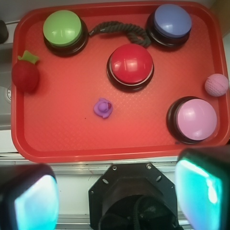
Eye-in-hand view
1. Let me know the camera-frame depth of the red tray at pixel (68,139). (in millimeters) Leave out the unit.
285
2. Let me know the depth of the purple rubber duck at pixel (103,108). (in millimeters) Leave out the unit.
269
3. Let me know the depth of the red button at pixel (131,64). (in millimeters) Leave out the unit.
261
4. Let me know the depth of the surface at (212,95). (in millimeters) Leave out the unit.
279
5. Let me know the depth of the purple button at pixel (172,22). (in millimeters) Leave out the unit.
264
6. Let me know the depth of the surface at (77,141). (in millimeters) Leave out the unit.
285
